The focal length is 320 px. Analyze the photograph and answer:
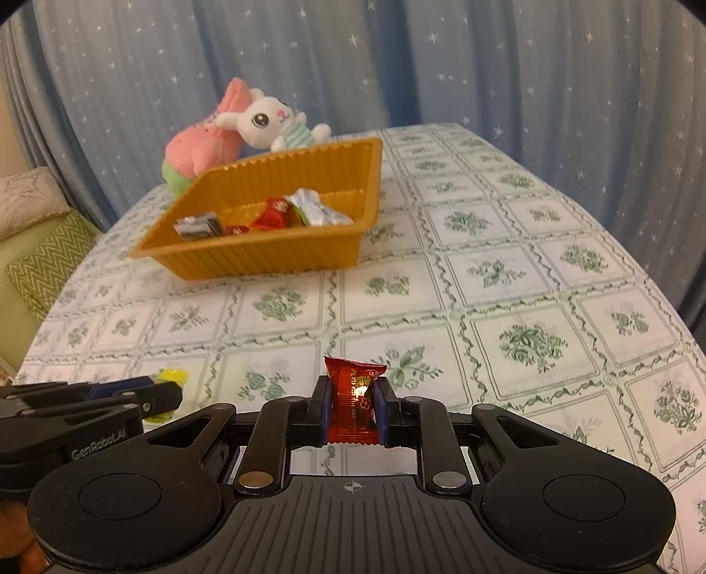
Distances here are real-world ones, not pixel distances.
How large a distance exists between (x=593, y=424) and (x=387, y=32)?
81.6cm

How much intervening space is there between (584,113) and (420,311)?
73.8 centimetres

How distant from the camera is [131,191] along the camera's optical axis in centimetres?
103.7

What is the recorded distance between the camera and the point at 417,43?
22.54 inches

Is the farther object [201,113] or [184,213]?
[201,113]

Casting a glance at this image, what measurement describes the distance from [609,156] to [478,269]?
68.5cm

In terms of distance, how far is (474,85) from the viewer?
60.7cm

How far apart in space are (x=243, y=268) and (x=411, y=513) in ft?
1.023

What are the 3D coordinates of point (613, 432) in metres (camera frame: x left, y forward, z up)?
(-0.166, 0.150, -0.081)

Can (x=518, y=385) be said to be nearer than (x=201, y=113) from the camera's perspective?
Yes

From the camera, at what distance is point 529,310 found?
237mm

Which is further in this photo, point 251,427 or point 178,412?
point 178,412

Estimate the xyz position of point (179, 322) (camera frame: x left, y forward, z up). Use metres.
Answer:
(0.175, 0.303, -0.017)

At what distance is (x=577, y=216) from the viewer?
32.0 centimetres

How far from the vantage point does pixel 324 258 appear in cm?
30.1

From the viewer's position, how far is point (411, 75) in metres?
0.642

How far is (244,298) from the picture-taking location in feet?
1.017

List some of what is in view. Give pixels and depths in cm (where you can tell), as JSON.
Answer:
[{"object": "orange ribbed tray", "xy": [265, 261], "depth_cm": 31.2}, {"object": "yellow packet", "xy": [172, 376]}, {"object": "red candy wrapper", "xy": [353, 404], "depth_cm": 13.6}, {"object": "green zigzag cushion", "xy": [49, 261]}]
